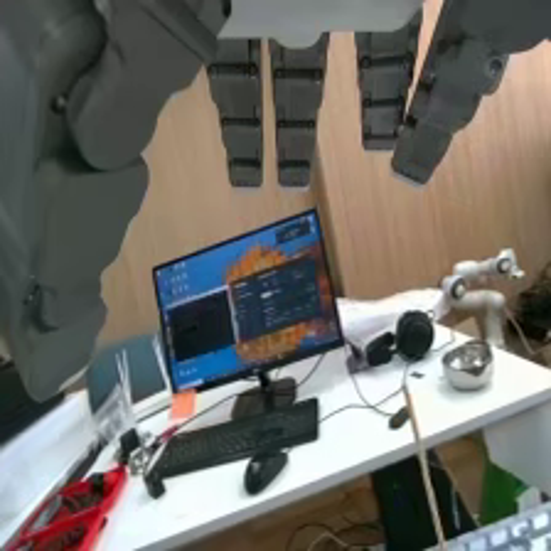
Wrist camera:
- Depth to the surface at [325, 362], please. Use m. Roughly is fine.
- 1.2 m
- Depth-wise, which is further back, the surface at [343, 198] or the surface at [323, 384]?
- the surface at [343, 198]
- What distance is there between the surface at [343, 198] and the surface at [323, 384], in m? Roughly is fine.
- 1.7 m
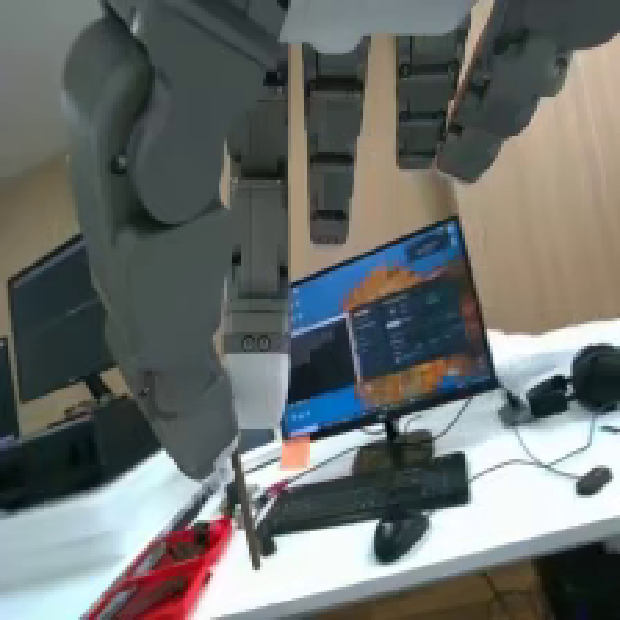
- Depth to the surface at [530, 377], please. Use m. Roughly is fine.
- 0.9 m
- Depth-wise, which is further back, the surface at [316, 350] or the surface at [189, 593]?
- the surface at [316, 350]
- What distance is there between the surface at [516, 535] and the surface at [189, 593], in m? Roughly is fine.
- 0.5 m
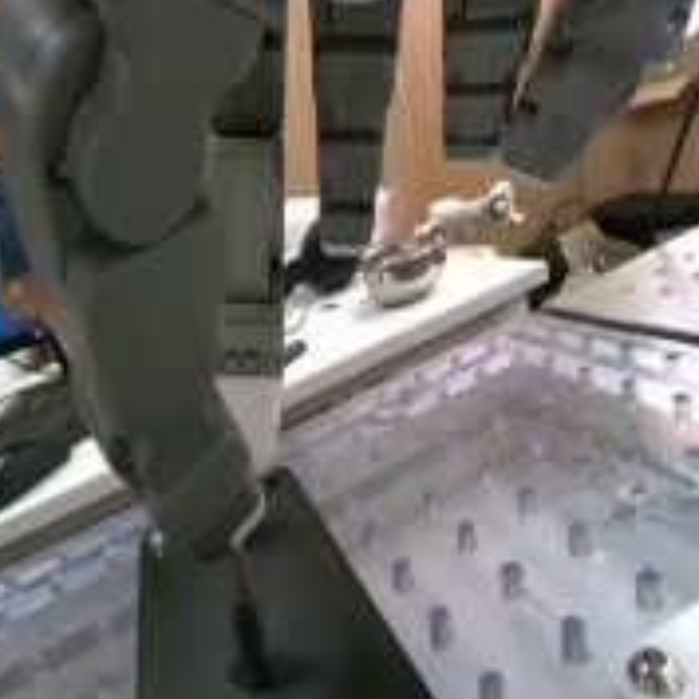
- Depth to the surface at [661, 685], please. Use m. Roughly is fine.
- 0.1 m
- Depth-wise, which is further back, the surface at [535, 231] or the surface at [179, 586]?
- the surface at [535, 231]
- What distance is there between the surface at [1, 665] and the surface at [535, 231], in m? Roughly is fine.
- 3.2 m
